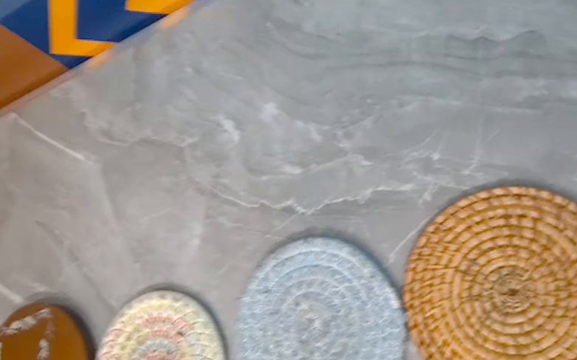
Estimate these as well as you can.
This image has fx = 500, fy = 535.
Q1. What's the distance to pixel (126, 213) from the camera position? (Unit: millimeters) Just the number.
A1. 370

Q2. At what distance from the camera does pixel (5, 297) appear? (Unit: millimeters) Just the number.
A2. 397

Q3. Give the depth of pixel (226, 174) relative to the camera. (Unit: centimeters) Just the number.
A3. 34.4

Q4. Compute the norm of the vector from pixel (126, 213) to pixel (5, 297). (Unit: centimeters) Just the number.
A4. 13.4

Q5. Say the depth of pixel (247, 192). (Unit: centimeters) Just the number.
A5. 33.3

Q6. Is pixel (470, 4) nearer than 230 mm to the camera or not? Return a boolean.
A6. False

